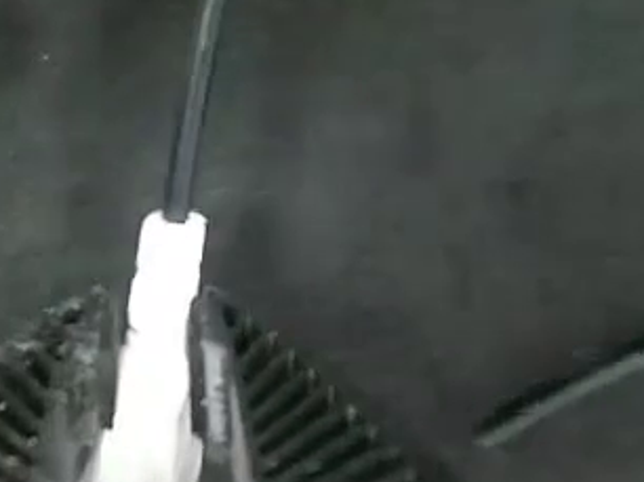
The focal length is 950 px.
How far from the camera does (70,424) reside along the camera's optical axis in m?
0.105

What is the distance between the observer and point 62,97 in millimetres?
146

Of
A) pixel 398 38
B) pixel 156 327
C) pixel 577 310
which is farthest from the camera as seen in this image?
pixel 577 310

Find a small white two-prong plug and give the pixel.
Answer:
(142, 411)

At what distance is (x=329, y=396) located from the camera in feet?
0.367

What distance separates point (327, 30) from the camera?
14.8cm

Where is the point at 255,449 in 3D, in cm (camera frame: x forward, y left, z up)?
(10.4, 0.7, -2.2)

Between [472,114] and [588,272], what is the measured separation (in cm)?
3.9

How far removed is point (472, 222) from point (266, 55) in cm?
4.7

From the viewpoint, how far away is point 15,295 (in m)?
0.161

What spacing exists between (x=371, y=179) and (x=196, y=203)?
2.9 centimetres

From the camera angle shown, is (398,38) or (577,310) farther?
(577,310)

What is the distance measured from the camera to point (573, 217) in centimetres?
17.0

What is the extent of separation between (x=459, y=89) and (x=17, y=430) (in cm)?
8.9

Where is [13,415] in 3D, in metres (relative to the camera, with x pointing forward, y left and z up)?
(0.103, 0.034, -0.019)

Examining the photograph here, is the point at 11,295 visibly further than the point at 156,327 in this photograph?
Yes

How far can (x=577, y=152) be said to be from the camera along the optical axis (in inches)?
6.49

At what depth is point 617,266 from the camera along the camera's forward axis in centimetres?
17.7
